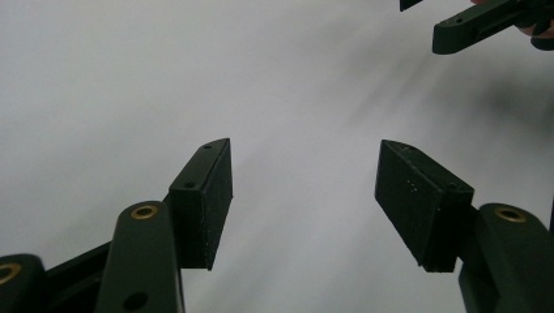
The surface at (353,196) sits 193 mm from the camera.
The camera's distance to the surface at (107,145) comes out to 182 mm.
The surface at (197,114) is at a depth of 206 mm.
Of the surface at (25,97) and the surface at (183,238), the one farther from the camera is the surface at (25,97).
